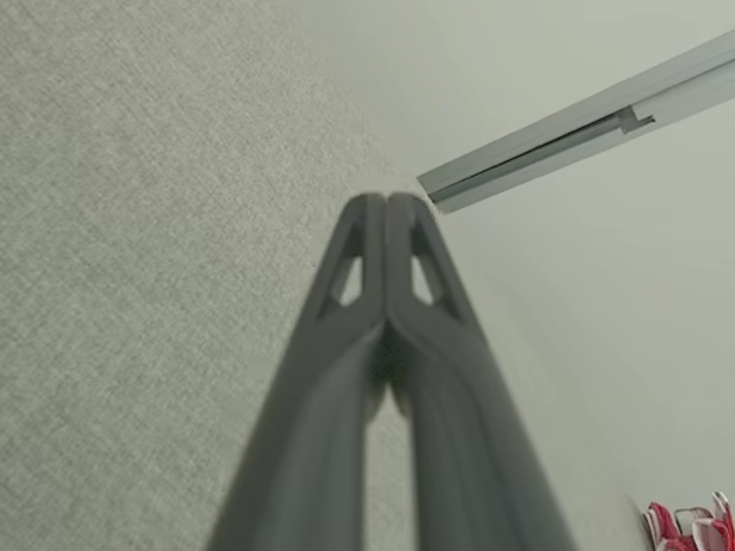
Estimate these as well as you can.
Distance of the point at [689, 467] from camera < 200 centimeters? Yes
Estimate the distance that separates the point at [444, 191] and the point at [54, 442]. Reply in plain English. I get 65.3 centimeters.
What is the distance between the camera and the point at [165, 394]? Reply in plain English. Approximately 21.1 centimeters.
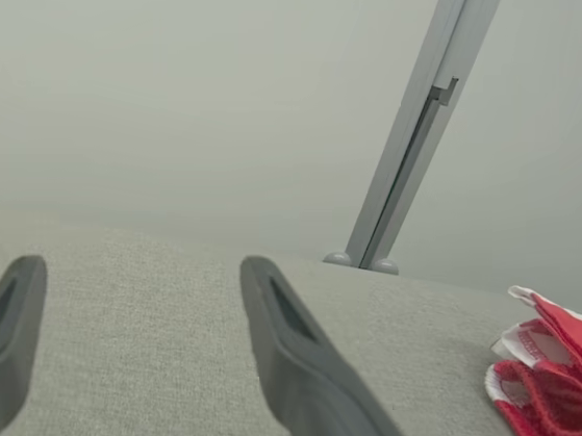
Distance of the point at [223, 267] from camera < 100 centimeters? Yes
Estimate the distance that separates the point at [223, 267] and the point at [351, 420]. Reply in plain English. I get 33.9 centimeters.
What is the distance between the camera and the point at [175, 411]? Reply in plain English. Approximately 24.7 centimeters.
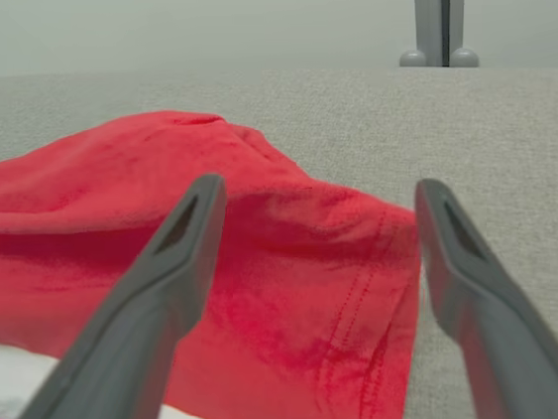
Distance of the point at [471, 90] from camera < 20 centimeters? No
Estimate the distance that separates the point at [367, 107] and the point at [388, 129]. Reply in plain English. I get 3.7 centimeters.
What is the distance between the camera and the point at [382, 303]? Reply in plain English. Approximately 18.2 centimeters.
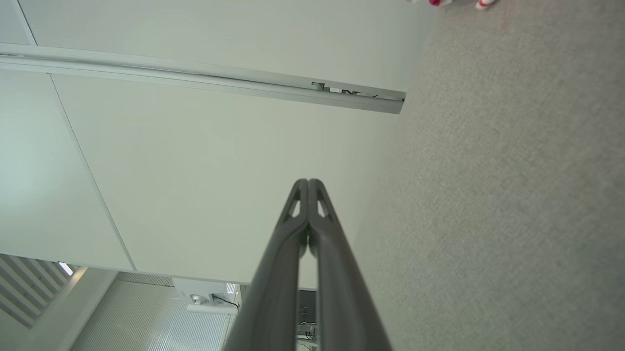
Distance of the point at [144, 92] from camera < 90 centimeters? Yes
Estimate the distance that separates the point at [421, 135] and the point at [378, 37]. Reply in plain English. I get 40.2 centimeters.
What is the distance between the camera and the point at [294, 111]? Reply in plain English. Approximately 69.1 centimeters.
